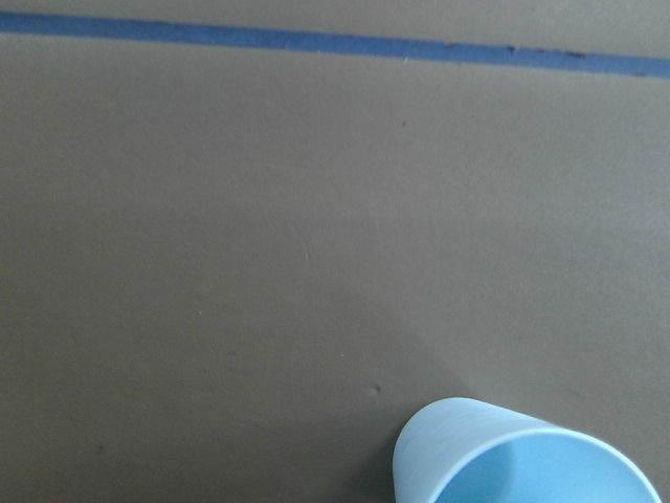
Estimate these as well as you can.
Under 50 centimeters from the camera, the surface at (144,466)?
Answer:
yes
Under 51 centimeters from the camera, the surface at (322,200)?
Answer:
yes
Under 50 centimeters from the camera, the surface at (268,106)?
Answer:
yes
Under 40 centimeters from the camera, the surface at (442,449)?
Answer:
yes
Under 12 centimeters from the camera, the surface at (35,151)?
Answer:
no
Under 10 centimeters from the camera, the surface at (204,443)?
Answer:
no
